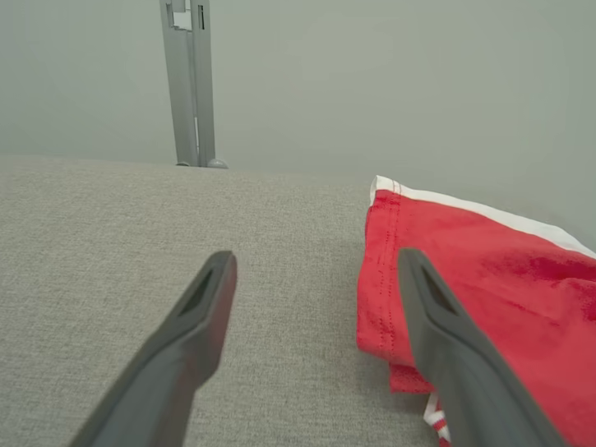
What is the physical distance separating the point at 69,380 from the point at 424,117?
0.621 metres

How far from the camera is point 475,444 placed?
0.064 metres

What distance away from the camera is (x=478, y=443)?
0.064 metres

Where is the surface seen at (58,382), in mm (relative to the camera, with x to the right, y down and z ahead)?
(-119, 79, 198)

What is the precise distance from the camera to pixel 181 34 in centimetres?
59.9

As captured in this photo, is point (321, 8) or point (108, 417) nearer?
point (108, 417)

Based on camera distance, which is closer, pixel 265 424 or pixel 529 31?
pixel 265 424

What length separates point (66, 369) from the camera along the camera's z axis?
205 mm

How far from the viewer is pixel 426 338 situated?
0.087 m

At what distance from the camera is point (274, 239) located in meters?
0.323

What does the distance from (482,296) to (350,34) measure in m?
0.503

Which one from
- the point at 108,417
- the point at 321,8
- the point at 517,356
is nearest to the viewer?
the point at 108,417

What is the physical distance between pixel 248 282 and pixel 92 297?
0.323 ft

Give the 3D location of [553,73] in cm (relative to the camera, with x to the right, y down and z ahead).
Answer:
(39.9, -23.5, 62.4)

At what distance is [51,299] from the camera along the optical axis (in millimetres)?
250

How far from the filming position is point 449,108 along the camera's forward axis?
656 mm

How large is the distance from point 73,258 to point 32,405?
119mm

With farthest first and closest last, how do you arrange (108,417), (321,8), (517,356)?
1. (321,8)
2. (517,356)
3. (108,417)

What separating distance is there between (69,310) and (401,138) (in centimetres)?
57.7

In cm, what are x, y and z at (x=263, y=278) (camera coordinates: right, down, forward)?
(-2.4, 3.8, 28.3)

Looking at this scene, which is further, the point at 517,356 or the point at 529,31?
the point at 529,31

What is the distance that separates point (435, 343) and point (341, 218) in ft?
0.916

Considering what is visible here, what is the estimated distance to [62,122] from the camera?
2.234 ft
